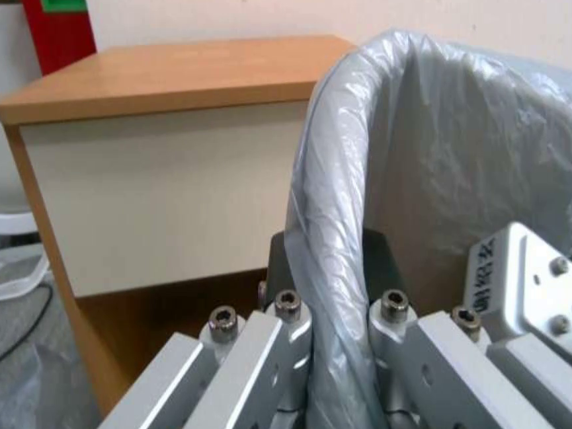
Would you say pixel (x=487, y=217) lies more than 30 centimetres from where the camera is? No
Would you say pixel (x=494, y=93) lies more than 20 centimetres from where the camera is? No
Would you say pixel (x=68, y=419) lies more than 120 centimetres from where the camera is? No
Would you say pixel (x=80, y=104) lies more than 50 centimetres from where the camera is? No
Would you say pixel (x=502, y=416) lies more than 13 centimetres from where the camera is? No
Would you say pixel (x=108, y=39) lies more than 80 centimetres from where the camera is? No
